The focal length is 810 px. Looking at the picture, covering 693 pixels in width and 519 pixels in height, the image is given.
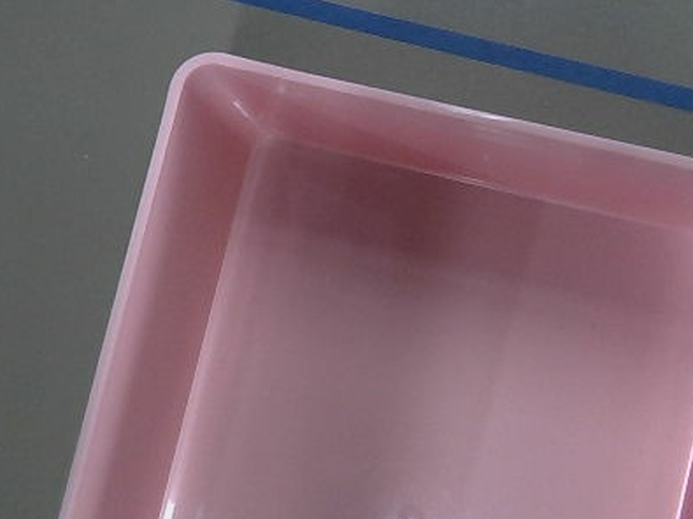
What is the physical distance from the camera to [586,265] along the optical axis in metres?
0.366

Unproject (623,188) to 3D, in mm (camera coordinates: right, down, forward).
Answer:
(108, -28, 318)

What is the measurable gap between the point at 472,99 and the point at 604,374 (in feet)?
0.450

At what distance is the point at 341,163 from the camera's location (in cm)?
37.5

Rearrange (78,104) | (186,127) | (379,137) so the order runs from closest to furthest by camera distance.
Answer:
(186,127)
(379,137)
(78,104)

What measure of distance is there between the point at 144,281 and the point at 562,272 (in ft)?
0.611

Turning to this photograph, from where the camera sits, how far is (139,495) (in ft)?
1.121

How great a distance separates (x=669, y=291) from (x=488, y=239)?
0.269 ft

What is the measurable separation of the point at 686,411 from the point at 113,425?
0.797ft

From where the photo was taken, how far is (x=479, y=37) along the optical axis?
0.374 m

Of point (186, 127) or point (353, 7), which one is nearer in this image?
point (186, 127)

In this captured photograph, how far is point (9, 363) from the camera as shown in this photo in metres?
0.388

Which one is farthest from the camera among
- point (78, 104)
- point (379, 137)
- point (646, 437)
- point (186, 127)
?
point (78, 104)

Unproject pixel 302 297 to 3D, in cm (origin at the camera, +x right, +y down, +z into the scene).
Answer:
(-2.0, 1.7, 37.5)

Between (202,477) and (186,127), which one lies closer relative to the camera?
(186,127)

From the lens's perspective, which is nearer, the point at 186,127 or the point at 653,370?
the point at 186,127

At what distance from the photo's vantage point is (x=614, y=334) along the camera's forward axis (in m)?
0.365

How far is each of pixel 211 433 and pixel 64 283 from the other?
101 mm

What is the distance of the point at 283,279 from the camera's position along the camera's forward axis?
1.232 ft

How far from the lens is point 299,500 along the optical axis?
374mm

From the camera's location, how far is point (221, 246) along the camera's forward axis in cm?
37.0

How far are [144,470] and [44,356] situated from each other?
8.7cm

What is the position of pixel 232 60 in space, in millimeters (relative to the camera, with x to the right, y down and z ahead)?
(-40, -69, 277)
